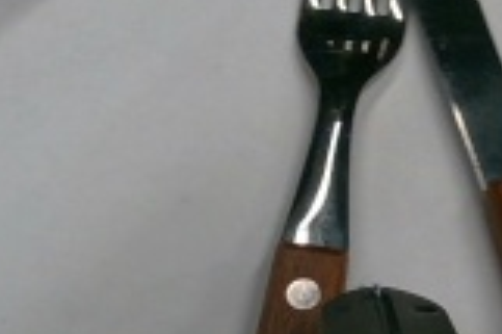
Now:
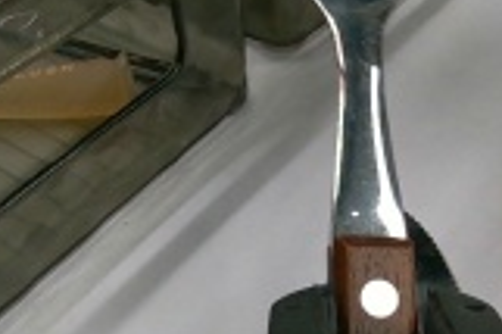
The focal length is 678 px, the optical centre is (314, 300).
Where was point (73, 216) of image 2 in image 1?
out of view
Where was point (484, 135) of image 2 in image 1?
out of view
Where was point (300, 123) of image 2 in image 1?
out of view
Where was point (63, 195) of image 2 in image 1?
out of view
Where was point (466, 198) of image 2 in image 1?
out of view
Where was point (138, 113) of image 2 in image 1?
out of view
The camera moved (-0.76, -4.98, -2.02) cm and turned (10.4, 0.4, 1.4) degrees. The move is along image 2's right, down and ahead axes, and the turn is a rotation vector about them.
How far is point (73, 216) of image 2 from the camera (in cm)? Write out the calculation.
Match in image 1: out of view, so can't triangulate
Estimated depth ≈ 19.1 cm
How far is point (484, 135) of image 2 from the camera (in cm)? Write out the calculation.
Match in image 1: out of view, so can't triangulate
Estimated depth ≈ 23.3 cm
